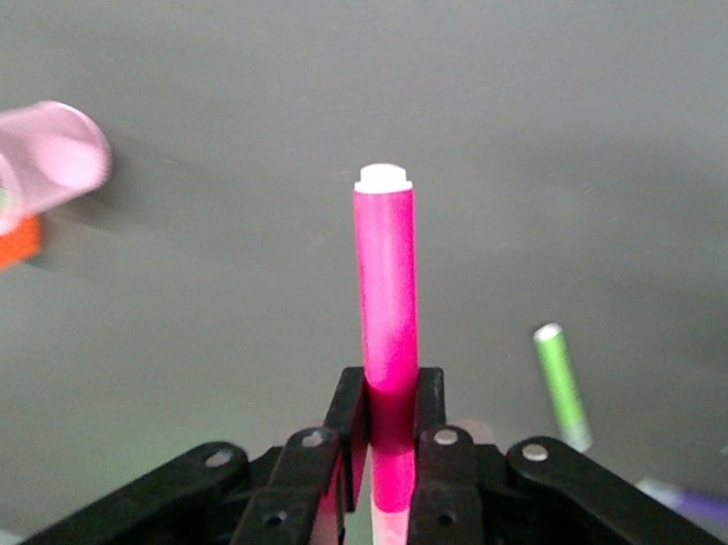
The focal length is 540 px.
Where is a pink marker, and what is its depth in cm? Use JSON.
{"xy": [385, 194], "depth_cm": 12.9}
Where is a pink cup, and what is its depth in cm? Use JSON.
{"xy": [43, 151], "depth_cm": 42.9}
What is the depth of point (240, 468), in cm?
10.9
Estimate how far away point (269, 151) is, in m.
0.445
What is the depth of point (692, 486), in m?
0.480
